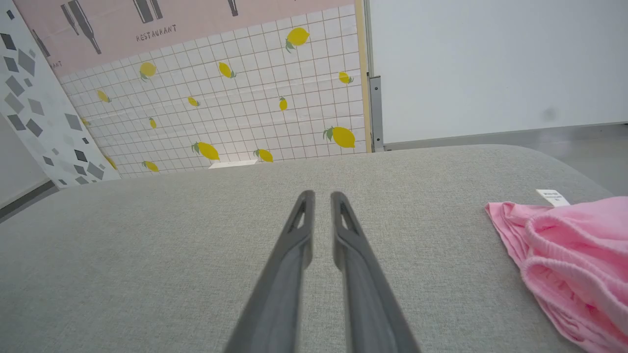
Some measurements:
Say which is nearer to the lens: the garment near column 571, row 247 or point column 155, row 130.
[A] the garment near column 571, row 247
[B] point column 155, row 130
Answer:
[A] the garment near column 571, row 247
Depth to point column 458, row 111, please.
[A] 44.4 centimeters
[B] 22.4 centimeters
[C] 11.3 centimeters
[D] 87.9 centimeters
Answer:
[D] 87.9 centimeters
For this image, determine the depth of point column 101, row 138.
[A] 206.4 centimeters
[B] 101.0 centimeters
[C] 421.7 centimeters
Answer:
[B] 101.0 centimeters
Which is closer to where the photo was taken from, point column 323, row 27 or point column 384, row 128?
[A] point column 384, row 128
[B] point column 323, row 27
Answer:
[B] point column 323, row 27
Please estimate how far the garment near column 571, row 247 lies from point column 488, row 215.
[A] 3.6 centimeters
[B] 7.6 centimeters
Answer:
[B] 7.6 centimeters
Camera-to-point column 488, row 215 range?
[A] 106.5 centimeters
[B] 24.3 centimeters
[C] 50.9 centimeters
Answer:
[B] 24.3 centimeters
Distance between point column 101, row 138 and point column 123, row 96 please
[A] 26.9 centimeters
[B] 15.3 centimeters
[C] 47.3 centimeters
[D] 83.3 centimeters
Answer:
[A] 26.9 centimeters
